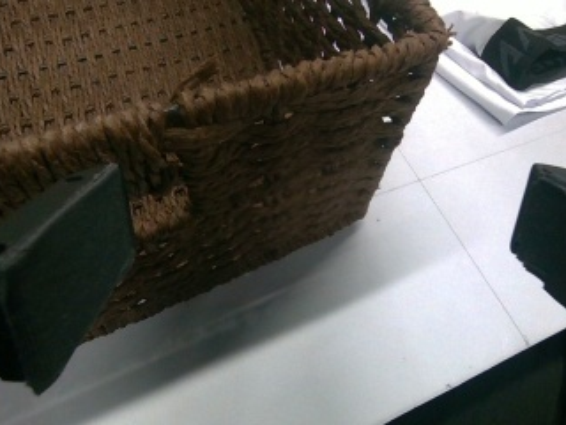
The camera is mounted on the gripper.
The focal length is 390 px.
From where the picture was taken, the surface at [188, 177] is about 11 centimetres away.
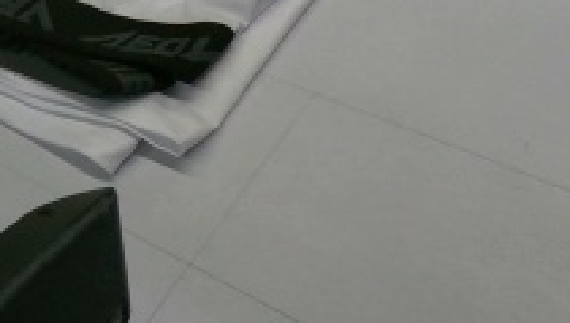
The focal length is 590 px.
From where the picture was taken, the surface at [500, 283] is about 20 centimetres away.
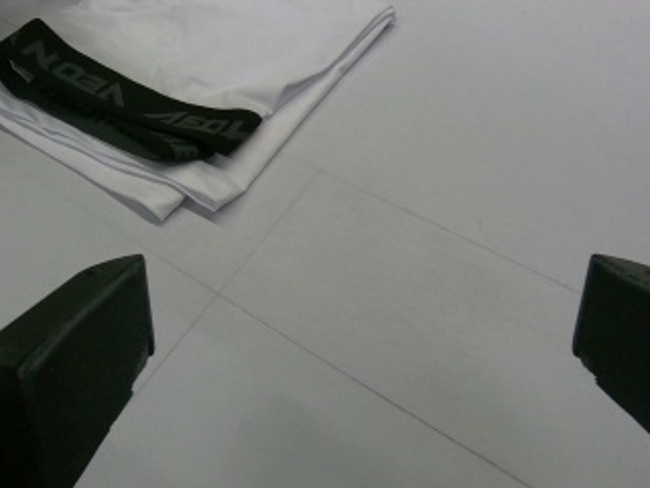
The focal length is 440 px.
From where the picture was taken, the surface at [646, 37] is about 32 centimetres away.
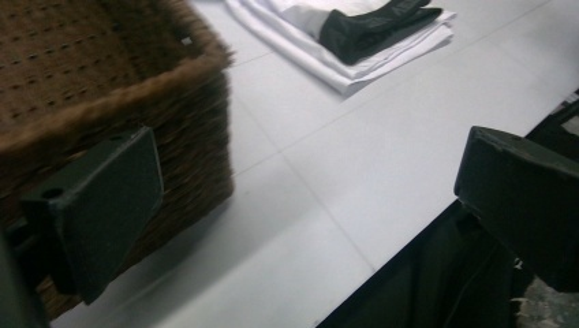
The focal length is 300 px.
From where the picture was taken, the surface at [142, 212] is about 8 centimetres away.
